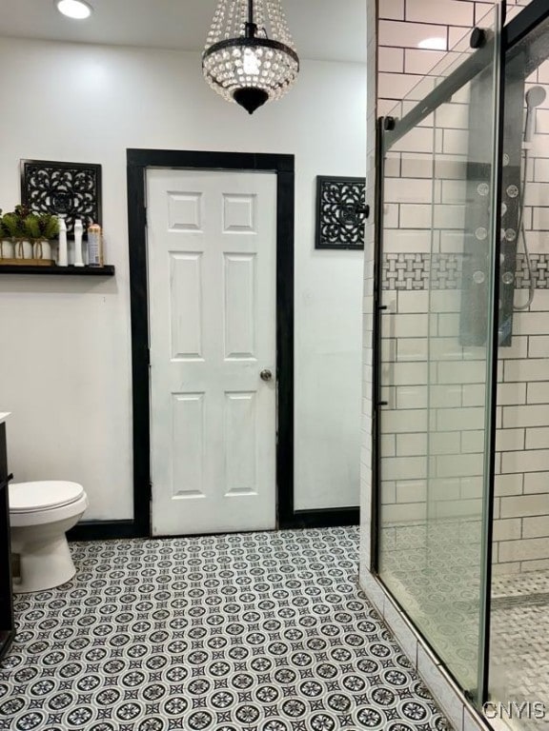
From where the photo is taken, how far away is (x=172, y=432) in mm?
2918

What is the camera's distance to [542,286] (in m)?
2.11

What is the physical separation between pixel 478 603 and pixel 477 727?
0.31m

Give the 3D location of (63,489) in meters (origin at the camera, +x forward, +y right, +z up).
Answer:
(2.54, -1.03, -0.61)

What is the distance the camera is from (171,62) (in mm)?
2750

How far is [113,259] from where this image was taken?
110 inches

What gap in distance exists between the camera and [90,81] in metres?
2.71

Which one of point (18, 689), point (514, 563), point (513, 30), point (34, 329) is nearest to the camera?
point (513, 30)

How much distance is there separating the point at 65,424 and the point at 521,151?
2516mm

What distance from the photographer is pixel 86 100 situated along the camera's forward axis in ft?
8.91

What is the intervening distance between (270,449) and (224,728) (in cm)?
158

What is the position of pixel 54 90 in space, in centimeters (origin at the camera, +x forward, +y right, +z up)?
(269, -114, 143)

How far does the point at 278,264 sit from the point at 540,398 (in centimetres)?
150

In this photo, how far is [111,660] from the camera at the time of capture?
6.13ft

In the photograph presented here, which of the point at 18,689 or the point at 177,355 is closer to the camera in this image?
the point at 18,689

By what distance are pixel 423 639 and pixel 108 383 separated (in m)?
1.98

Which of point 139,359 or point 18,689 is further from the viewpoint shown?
point 139,359

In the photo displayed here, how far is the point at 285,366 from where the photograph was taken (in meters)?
2.96

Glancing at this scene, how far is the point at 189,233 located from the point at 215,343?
619mm

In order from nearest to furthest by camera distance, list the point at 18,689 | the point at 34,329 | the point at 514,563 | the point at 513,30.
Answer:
the point at 513,30 < the point at 18,689 < the point at 514,563 < the point at 34,329

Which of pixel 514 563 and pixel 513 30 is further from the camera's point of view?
pixel 514 563

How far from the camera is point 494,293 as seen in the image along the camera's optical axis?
142 centimetres

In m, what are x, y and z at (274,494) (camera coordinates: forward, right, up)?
(3.02, 0.00, -0.75)
